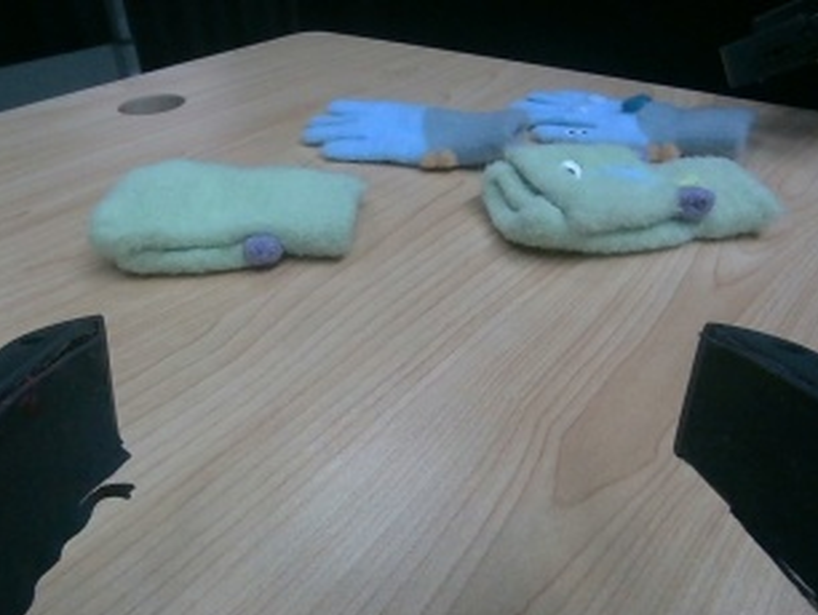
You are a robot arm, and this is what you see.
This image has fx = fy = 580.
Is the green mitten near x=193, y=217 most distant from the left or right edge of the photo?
right
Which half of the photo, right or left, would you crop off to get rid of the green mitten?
left
